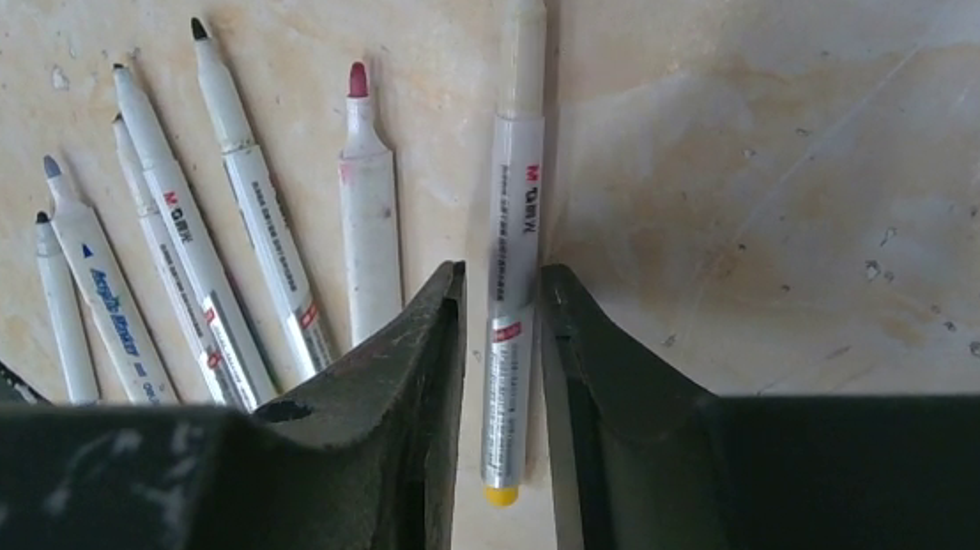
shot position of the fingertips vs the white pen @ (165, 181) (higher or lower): lower
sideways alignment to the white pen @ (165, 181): left: 10.0 centimeters
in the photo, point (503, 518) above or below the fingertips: below
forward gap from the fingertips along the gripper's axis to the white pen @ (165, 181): 4.7 centimeters
